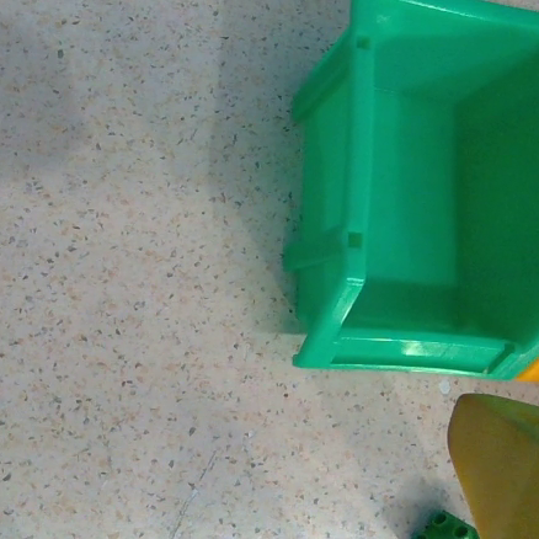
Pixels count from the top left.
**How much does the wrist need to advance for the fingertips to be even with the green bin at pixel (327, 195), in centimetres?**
16 centimetres

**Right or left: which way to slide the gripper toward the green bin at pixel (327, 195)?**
right

